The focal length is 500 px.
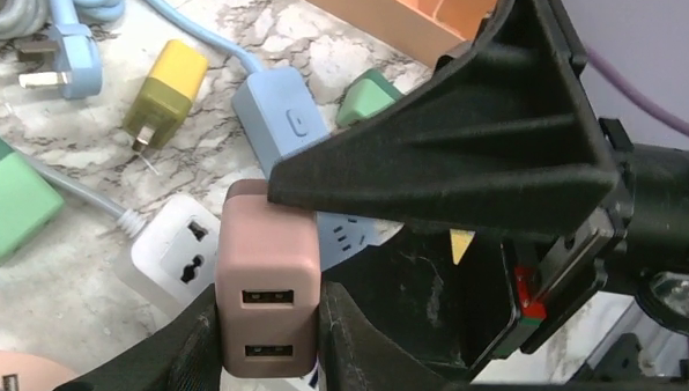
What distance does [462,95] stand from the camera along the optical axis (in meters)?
0.161

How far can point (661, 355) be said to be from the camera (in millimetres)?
575

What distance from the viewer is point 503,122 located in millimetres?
155

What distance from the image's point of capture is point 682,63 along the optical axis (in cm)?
62.7

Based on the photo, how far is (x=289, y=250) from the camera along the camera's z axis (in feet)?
0.392

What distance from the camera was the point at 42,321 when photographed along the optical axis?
8.71 inches

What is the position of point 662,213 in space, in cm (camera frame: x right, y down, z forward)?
(10.3, 0.6, 17.1)

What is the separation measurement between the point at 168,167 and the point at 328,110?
0.138 meters

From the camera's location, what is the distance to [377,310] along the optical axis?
0.193 metres

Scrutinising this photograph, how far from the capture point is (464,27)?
51.0cm

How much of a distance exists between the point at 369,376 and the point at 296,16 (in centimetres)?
35.4

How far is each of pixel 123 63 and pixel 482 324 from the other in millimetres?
243

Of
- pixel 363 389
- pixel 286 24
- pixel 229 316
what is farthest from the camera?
pixel 286 24

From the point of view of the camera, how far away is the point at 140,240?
0.763 ft

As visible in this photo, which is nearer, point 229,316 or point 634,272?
point 229,316

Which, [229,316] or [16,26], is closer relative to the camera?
[229,316]

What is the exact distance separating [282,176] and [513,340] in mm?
100

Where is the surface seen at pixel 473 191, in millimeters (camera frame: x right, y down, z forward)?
(31, -1, 125)

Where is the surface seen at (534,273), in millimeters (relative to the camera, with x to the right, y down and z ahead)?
(61, 26, 167)

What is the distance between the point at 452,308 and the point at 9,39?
0.258 m

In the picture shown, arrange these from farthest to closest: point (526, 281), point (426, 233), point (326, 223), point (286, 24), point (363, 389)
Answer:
point (286, 24)
point (326, 223)
point (426, 233)
point (526, 281)
point (363, 389)

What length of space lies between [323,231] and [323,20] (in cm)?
19.0

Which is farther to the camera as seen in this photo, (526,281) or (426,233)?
(426,233)
